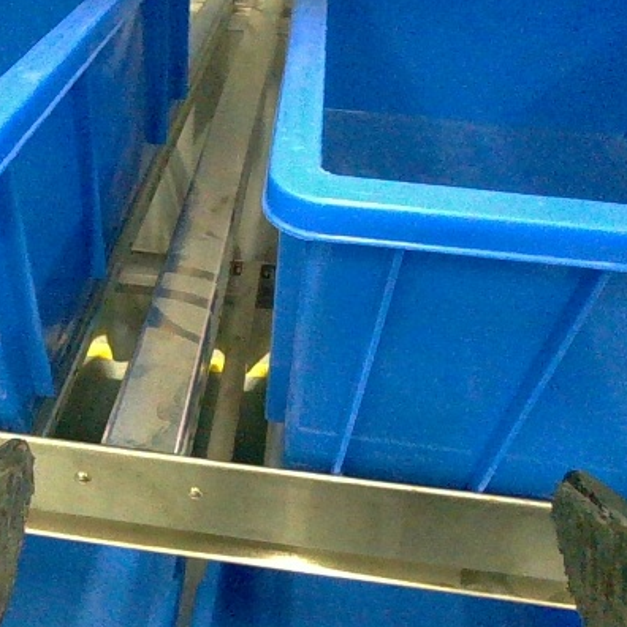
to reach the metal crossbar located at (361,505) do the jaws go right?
Yes.

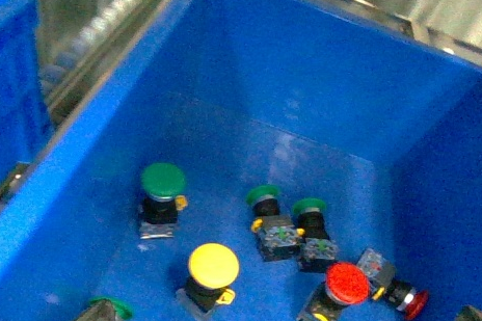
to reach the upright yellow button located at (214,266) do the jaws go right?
No.

